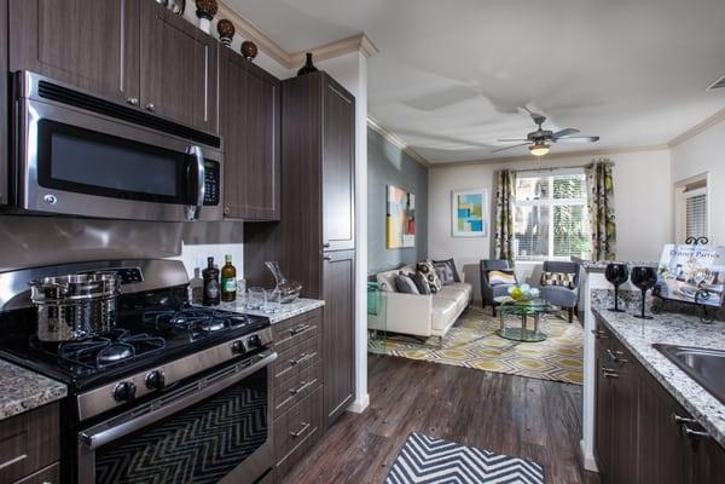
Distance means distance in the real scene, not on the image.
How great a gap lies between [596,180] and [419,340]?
4.21 metres

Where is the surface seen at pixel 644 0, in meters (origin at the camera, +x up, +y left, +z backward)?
(1.51, -1.76, -2.19)

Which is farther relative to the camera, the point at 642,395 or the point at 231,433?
the point at 231,433

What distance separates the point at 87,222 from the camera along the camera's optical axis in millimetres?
1554

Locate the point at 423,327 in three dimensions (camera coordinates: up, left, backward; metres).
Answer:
(-0.96, -0.69, -3.96)

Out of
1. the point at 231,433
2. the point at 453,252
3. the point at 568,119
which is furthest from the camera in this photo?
the point at 453,252

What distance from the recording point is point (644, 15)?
2.34m

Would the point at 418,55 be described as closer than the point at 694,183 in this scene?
Yes

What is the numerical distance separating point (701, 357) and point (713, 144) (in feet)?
15.5

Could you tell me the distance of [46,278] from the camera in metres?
1.35

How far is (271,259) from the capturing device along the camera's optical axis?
7.66ft

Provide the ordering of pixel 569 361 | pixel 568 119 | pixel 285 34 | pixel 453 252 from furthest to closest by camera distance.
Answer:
pixel 453 252
pixel 568 119
pixel 569 361
pixel 285 34

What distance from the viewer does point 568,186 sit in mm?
6195

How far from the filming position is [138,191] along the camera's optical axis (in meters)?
1.44

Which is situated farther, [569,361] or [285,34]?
[569,361]

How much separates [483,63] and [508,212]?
3.87 metres

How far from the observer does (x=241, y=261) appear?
2.40 meters

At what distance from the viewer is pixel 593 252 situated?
583 centimetres

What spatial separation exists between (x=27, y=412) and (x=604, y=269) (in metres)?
2.41

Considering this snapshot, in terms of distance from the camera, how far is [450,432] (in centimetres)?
236

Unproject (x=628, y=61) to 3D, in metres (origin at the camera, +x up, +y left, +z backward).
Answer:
(1.53, -2.26, -2.98)

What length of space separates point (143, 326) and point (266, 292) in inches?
27.0

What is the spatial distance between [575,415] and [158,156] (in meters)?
3.09
